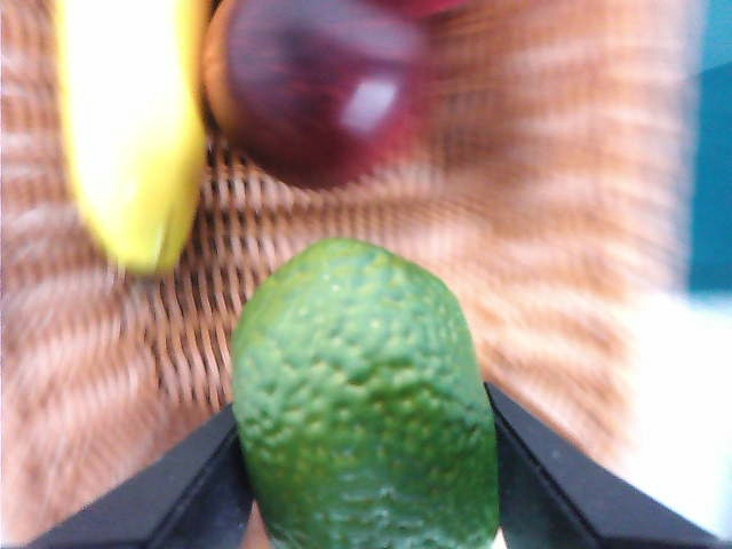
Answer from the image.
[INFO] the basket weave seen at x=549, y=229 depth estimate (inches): 6.9
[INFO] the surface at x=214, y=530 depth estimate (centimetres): 9.0
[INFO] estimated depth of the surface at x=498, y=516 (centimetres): 10.1
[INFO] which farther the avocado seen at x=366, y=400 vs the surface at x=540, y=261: surface at x=540, y=261
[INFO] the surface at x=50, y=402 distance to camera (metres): 0.164
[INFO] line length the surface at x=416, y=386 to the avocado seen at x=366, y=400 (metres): 0.009
